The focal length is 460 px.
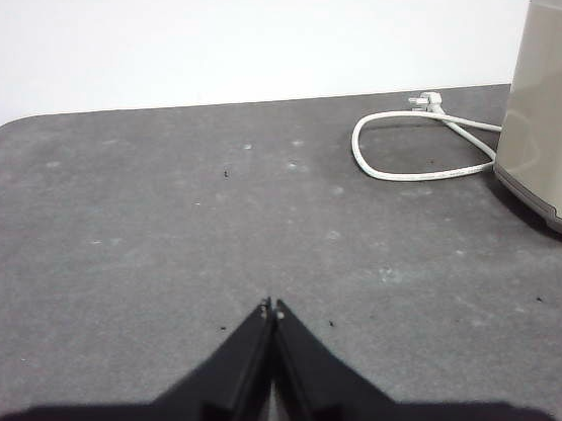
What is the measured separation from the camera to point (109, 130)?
66.9cm

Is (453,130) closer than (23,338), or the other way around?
(23,338)

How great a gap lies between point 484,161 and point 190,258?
35.1 cm

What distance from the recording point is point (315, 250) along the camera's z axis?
0.382 m

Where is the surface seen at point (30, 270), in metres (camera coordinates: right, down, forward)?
(-0.203, 0.049, 0.370)

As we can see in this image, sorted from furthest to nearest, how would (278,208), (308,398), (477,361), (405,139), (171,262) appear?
(405,139)
(278,208)
(171,262)
(477,361)
(308,398)

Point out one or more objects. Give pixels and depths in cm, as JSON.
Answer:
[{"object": "toaster", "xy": [547, 110], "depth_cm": 36.7}]

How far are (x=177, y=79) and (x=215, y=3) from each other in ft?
0.418

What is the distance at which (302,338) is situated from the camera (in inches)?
4.10

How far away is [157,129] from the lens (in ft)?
2.181

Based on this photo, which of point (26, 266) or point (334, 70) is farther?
point (334, 70)

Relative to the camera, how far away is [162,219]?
17.17 inches

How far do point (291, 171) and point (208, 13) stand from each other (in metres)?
0.326

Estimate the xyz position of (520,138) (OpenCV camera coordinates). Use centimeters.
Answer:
(20.6, -6.2, 40.3)

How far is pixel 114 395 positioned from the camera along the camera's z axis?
26.3 cm

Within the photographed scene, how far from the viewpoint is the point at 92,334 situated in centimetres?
30.5

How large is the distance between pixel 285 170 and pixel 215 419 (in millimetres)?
470

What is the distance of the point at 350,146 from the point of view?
58.0 cm
